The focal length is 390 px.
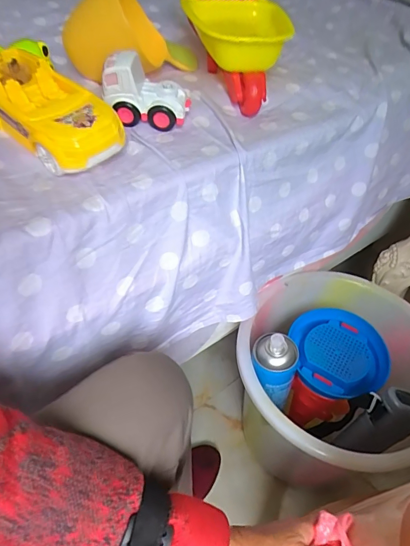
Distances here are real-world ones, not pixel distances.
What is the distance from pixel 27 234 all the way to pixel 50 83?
17.4 centimetres

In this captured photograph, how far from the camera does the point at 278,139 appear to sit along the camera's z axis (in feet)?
1.546

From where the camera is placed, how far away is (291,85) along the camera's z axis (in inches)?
20.83

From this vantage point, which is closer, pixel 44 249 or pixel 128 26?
pixel 44 249

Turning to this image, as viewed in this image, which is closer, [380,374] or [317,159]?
[317,159]

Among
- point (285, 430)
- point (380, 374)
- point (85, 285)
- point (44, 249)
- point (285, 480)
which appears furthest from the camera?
point (285, 480)

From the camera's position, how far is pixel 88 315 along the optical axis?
401 millimetres

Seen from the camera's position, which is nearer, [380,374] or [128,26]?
[128,26]

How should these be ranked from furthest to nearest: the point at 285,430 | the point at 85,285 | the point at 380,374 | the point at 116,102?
the point at 380,374, the point at 285,430, the point at 116,102, the point at 85,285

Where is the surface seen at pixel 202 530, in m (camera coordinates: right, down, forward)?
(-0.002, 0.190, 0.282)

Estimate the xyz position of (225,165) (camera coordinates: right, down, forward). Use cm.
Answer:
(2.4, -12.0, 44.0)

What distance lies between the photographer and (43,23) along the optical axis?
577 mm

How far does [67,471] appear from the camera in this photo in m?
0.262

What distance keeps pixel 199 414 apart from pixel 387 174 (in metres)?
0.552

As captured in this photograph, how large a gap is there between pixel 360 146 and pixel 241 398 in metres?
0.513

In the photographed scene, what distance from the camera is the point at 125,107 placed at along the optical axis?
0.442m

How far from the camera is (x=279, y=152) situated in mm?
475

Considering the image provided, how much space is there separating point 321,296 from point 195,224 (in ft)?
1.063

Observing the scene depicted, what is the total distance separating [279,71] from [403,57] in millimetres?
210

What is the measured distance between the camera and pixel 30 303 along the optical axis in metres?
0.364

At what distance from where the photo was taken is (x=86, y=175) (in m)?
0.397

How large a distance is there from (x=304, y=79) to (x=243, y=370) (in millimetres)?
415

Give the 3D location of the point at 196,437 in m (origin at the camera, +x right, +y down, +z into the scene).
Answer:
(-0.017, 0.314, 0.731)
